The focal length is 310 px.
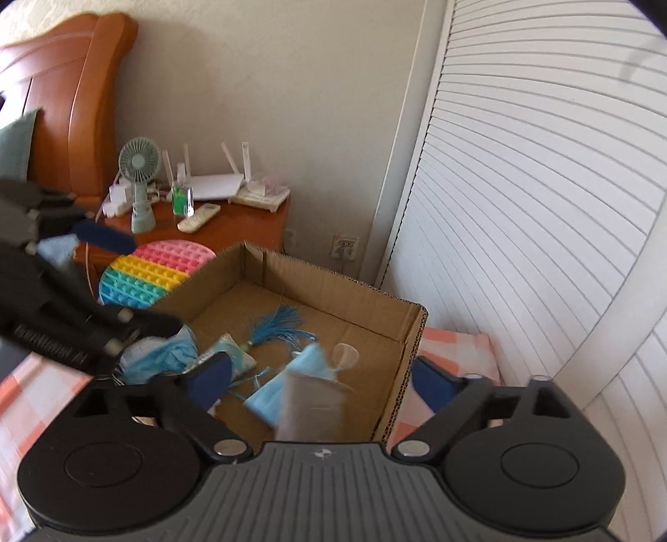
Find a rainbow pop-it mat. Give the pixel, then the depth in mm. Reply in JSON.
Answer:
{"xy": [154, 271], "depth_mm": 422}

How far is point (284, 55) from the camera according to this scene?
0.666 meters

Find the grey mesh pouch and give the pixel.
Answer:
[311, 413]

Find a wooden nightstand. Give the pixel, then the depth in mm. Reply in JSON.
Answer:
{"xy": [250, 213], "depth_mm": 758}

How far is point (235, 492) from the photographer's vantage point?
43 mm

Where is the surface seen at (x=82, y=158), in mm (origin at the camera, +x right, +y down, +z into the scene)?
(-633, -340, 587)

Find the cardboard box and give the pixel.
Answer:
[413, 329]

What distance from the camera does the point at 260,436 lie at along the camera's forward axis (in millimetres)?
259

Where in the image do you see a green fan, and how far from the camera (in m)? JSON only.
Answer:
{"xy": [140, 167], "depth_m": 0.561}

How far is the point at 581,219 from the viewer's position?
254 millimetres

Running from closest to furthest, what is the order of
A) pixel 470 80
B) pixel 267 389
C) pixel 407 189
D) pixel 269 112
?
pixel 267 389, pixel 470 80, pixel 269 112, pixel 407 189

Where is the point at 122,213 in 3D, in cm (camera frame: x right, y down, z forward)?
(-52.3, -19.2, 67.7)

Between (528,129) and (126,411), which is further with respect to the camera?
(528,129)

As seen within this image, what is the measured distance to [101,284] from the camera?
37.9 cm

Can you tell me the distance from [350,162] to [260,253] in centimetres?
59.2

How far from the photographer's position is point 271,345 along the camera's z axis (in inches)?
13.81

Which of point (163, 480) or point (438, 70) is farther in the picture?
point (438, 70)

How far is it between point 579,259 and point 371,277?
0.846 m

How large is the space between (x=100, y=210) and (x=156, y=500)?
2.886 feet

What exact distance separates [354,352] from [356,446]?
31.0 centimetres

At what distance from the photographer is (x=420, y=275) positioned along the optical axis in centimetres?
73.0

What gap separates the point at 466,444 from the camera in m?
0.055
